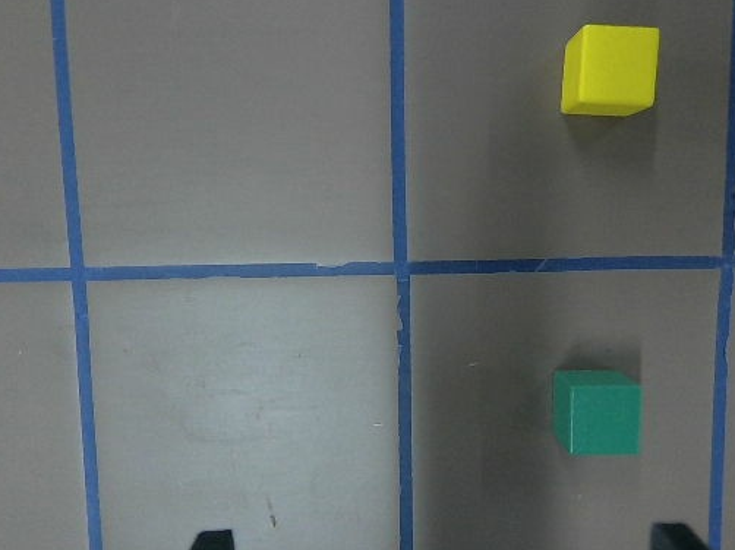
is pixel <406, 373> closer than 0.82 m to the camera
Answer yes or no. yes
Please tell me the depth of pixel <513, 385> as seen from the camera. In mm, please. 506 mm
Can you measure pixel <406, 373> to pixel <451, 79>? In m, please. 0.217 m
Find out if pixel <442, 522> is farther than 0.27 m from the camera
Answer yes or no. yes
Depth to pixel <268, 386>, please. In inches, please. 20.1 in
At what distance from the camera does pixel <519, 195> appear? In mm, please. 494 mm
